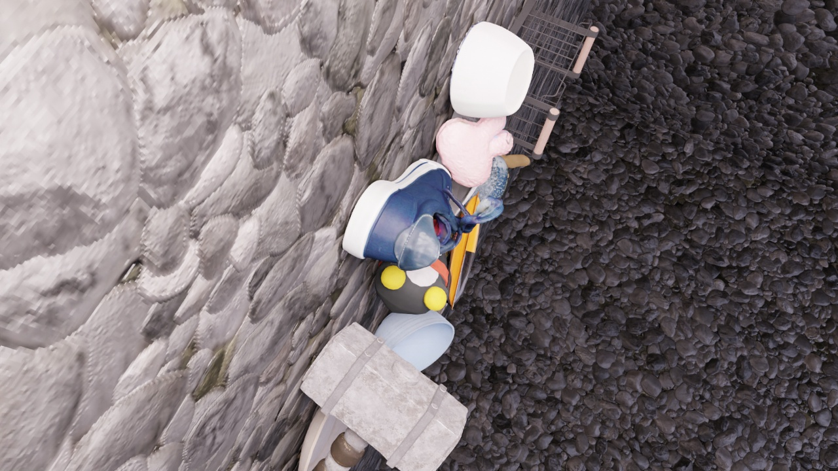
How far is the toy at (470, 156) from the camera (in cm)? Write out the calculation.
Edge pixels: (435, 146), (513, 146)
Real span ≈ 10.4 cm
Apparent span = 513 - 435 = 78 px
Focal length ≈ 600 px
Distance from the camera = focal length × real span / apparent span = 600 × 10.4 / 78 = 80.0 cm
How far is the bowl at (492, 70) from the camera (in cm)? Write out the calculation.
Edge pixels: (491, 22), (491, 118)
Real span ≈ 11.6 cm
Apparent span = 118 - 22 = 96 px
Distance from the camera = focal length × real span / apparent span = 600 × 11.6 / 96 = 72.5 cm
